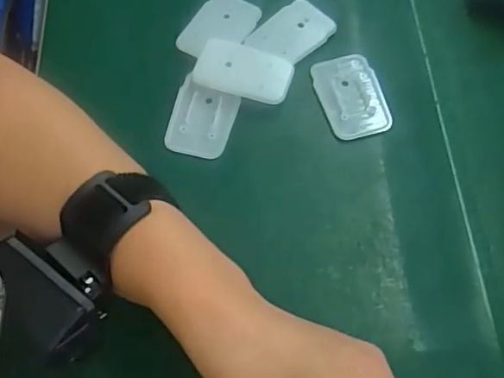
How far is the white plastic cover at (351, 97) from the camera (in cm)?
37.6
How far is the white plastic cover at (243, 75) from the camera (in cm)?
37.8
